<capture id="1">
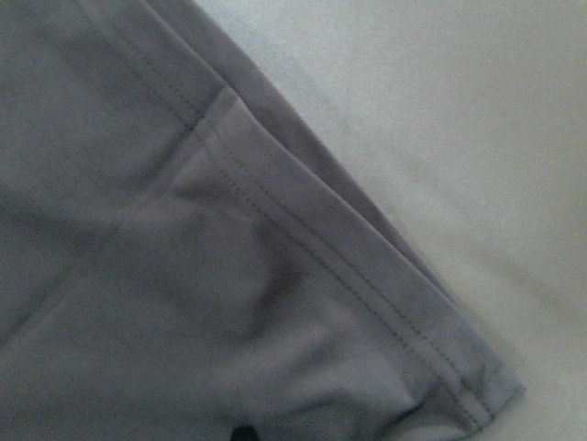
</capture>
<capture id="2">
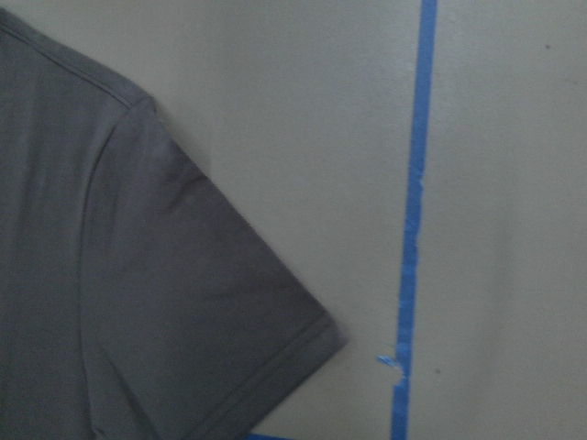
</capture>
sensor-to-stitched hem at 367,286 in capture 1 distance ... 5.8 in
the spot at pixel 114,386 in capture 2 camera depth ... 11.0 in
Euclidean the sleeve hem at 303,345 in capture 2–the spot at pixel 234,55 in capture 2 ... 7.8 in
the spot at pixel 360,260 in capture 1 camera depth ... 5.8 in
